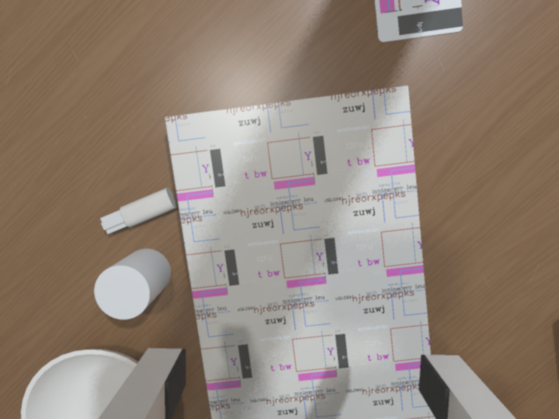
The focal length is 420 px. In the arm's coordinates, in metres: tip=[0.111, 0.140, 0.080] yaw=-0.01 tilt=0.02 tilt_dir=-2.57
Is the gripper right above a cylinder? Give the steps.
Cylinder: at (132, 283)
Spot straight below the gripper: (297, 285)
Offset right in the image: about -0.099 m
Offset up in the image: about 0.004 m
Image right, in the arm's axes = (cos(yaw), sin(yaw)) = (cos(-0.01), sin(-0.01)) = (1.000, -0.010)
Image up, in the arm's axes = (-sin(yaw), cos(yaw)) = (0.010, 1.000)
Move = offset right * image right + offset up * image up = -0.099 * (1.000, -0.010) + 0.004 * (0.010, 1.000) = (-0.099, 0.005) m
Target = tip + move = (0.111, 0.140) + (-0.099, 0.005) = (0.012, 0.145) m
Length of the move = sqrt((-0.099)^2 + 0.005^2) = 0.099 m
Lined up (within 0.02 m)? 0.099 >= 0.02, so no
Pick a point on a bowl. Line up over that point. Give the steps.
Bowl: at (76, 385)
Spot straight below the gripper: (297, 285)
Offset right in the image: about -0.157 m
Offset up in the image: about -0.086 m
Image right, in the arm's axes = (cos(yaw), sin(yaw)) = (cos(-0.01), sin(-0.01)) = (1.000, -0.010)
Image up, in the arm's axes = (-sin(yaw), cos(yaw)) = (0.010, 1.000)
Move = offset right * image right + offset up * image up = -0.157 * (1.000, -0.010) + (-0.086) * (0.010, 1.000) = (-0.158, -0.084) m
Target = tip + move = (0.111, 0.140) + (-0.158, -0.084) = (-0.047, 0.056) m
Length of the move = sqrt((-0.158)^2 + (-0.084)^2) = 0.179 m
Already lined up (within 0.02 m)? 0.179 >= 0.02, so no
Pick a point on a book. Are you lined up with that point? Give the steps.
Book: at (305, 256)
Spot straight below the gripper: (297, 285)
Offset right in the image: about 0.004 m
Offset up in the image: about 0.019 m
Image right, in the arm's axes = (cos(yaw), sin(yaw)) = (cos(-0.01), sin(-0.01)) = (1.000, -0.010)
Image up, in the arm's axes = (-sin(yaw), cos(yaw)) = (0.010, 1.000)
Move = offset right * image right + offset up * image up = 0.004 * (1.000, -0.010) + 0.019 * (0.010, 1.000) = (0.004, 0.019) m
Target = tip + move = (0.111, 0.140) + (0.004, 0.019) = (0.115, 0.159) m
Length of the move = sqrt(0.004^2 + 0.019^2) = 0.019 m
Lined up (within 0.02 m)? 0.019 < 0.02, so yes
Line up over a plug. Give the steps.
Plug: at (140, 210)
Spot straight below the gripper: (297, 285)
Offset right in the image: about -0.105 m
Offset up in the image: about 0.044 m
Image right, in the arm's axes = (cos(yaw), sin(yaw)) = (cos(-0.01), sin(-0.01)) = (1.000, -0.010)
Image up, in the arm's axes = (-sin(yaw), cos(yaw)) = (0.010, 1.000)
Move = offset right * image right + offset up * image up = -0.105 * (1.000, -0.010) + 0.044 * (0.010, 1.000) = (-0.105, 0.045) m
Target = tip + move = (0.111, 0.140) + (-0.105, 0.045) = (0.006, 0.185) m
Length of the move = sqrt((-0.105)^2 + 0.045^2) = 0.114 m
Already lined up (within 0.02 m)? 0.114 >= 0.02, so no
